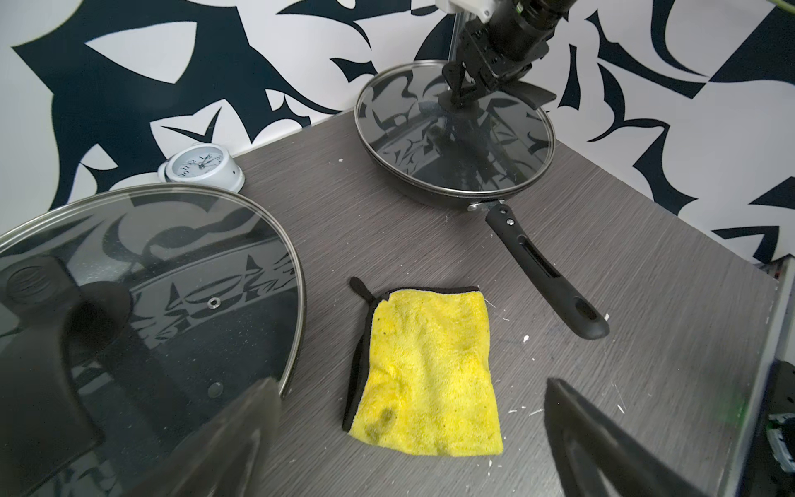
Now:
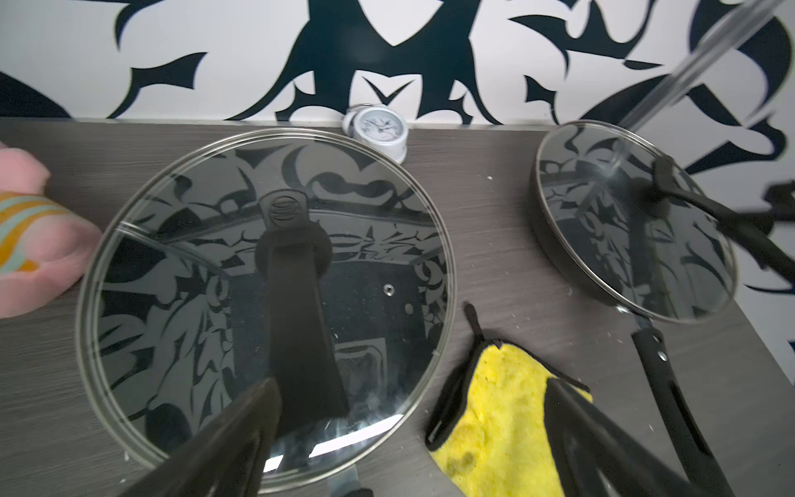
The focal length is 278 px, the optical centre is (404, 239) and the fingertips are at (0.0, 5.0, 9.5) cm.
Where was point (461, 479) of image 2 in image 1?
[387, 439]
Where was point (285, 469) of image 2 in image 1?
out of view
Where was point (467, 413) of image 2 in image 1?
[372, 375]
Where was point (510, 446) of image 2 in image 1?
[426, 379]
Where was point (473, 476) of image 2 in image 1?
[398, 428]
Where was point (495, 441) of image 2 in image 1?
[411, 384]
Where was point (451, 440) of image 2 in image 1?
[361, 408]
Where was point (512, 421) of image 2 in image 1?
[421, 356]
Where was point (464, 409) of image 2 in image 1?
[367, 373]
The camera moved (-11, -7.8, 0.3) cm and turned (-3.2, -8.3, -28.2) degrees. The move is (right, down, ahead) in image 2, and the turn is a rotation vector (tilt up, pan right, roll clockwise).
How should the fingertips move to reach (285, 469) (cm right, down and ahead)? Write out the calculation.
Match in image 1: out of view, so can't triangulate
Estimated depth ≈ 19.5 cm
Right of the camera ≈ -8.4 cm
Down from the camera ≈ 15.2 cm
From the fingertips = (right, down, depth) − fingertips = (-8.4, 15.2, 19.5) − (0.0, 5.0, 9.5) = (-8.4, 10.2, 10.0) cm
Between the fingers? no
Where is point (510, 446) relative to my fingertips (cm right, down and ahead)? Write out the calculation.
Match in image 1: (426, 379)
Lens distortion: small
Corrected for the turn = (426, 379) rotated by (3.2, 8.3, 28.2) degrees = (400, 365)
Parallax in x = 400 − 510 = -110 px
Pixels from centre = 400 − 404 = -4 px
Depth = (focal length × move right − pixels from centre × move ahead) / parallax = (278 × (-11) − (-4) × 0.3) / (-110) = (-3058 − (-1.2)) / (-110) = -3056.8 / (-110) = 27.8 cm
Right of the camera ≈ 10.6 cm
Down from the camera ≈ 19.5 cm
From the fingertips = (right, down, depth) − fingertips = (10.6, 19.5, 27.8) − (0.0, 5.0, 9.5) = (10.6, 14.5, 18.3) cm
Between the fingers? no
